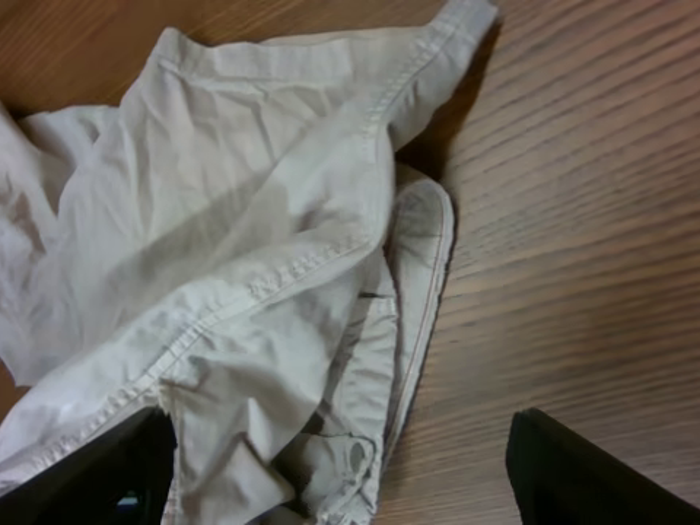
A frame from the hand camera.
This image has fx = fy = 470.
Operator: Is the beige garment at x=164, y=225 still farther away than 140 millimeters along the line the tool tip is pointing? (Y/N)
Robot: Y
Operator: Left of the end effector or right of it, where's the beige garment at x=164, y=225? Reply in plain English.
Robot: Should be left.
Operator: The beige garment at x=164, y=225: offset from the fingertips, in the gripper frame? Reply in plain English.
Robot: It's 126 millimeters left, 45 millimeters down and 242 millimeters forward in the gripper's frame.
